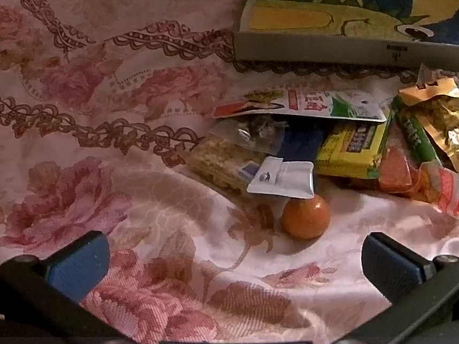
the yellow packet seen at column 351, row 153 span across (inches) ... 2
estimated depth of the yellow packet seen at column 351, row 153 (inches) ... 12
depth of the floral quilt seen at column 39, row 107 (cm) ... 41
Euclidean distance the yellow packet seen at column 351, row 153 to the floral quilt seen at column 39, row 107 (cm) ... 34
